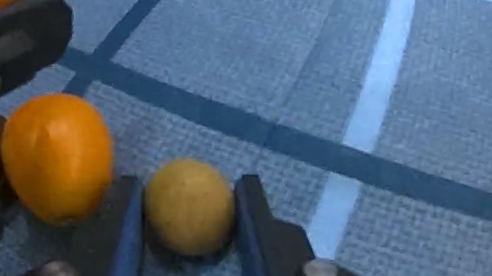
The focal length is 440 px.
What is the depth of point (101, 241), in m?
0.09
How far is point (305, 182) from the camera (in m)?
0.13
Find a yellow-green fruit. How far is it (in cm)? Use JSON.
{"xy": [188, 198], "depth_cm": 10.7}
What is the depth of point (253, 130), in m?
0.14
